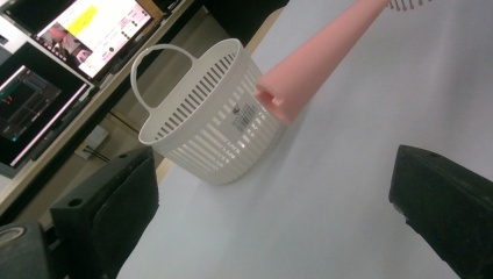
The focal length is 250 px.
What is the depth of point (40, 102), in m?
1.409
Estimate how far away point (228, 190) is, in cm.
29.5
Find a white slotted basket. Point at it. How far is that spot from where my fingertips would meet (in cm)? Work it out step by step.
Where the fingertips would meet: at (268, 156), depth ~ 11.4 cm
White slotted basket: at (211, 129), depth ~ 24.6 cm
Ahead = object depth - fingertip depth = 24.6 - 11.4 = 13.2 cm
Right of the fingertips ~ -4.5 cm
Down from the fingertips ~ -1.7 cm
Total distance = sqrt(ahead**2 + right**2 + down**2) = sqrt(13.2**2 + (-4.5)**2 + (-1.7)**2) = 14.0 cm
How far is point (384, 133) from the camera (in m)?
0.214
